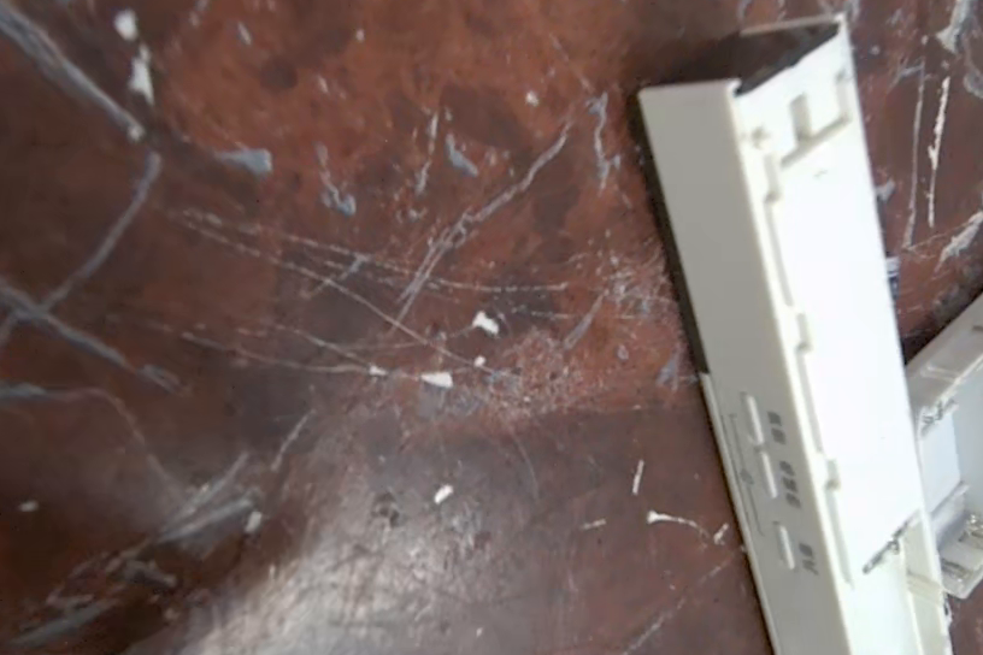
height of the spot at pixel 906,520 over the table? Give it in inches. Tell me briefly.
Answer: It's 0.9 inches up.
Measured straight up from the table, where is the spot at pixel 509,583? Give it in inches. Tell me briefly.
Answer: It's 0.0 inches up.
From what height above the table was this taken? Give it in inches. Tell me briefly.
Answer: It's 4.0 inches up.
